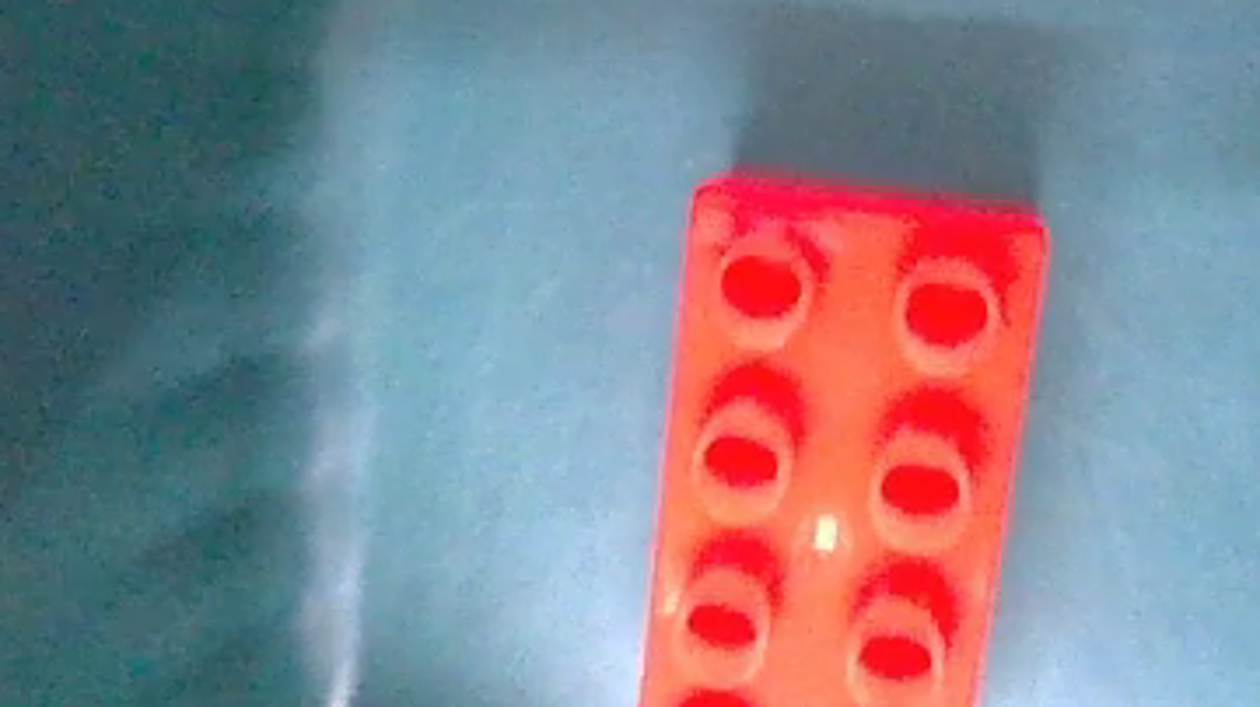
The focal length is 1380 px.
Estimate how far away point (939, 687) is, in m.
0.124
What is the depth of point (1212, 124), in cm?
13.1
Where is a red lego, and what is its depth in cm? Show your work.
Location: (855, 320)
Edges: (661, 510), (998, 552)
Apparent size = sqrt((998 - 661)^2 + (552 - 510)^2) = 340 px
True size ≈ 3.0 cm
Depth = focal length * true size / apparent size = 1380 * 3.0 / 340 = 12.2 cm
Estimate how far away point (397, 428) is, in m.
0.151
